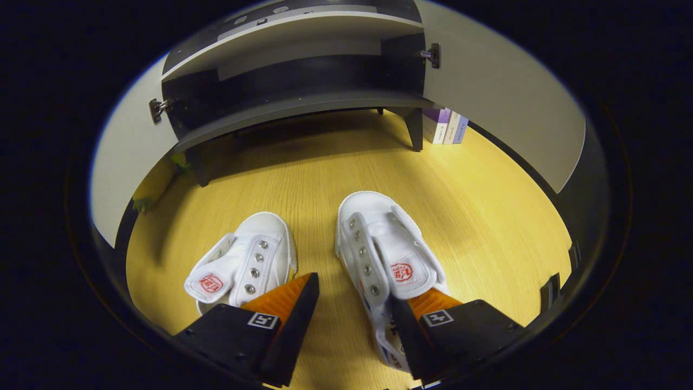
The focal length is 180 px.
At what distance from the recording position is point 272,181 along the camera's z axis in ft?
0.956

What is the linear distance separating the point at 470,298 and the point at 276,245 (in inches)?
9.41

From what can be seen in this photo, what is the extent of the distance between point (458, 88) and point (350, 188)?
0.241 meters

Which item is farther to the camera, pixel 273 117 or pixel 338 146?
pixel 338 146

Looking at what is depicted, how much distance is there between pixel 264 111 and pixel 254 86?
34.2 cm

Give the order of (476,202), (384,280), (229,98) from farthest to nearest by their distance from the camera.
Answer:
(229,98)
(476,202)
(384,280)

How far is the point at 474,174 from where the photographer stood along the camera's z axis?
0.928 feet

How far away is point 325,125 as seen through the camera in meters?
0.439

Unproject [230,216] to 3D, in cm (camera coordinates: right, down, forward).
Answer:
(-19.4, 3.2, 23.8)

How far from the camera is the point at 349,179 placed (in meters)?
0.283

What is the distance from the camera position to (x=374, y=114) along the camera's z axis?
0.496 m

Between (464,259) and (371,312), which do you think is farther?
(464,259)

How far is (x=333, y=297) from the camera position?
0.525 feet

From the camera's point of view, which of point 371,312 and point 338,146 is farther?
point 338,146

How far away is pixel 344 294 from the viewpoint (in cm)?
16.2

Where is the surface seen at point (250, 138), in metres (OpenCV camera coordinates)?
(-0.291, -0.209, 0.432)

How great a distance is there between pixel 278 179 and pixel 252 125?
122 mm

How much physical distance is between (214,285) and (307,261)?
11.8 centimetres

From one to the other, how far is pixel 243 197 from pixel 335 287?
22.6cm

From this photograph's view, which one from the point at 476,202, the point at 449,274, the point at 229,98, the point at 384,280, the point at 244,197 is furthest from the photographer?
the point at 229,98

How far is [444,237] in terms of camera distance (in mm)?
200

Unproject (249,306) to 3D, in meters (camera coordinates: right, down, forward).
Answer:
(-0.065, 0.080, 0.079)

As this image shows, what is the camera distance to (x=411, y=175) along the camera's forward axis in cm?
28.4
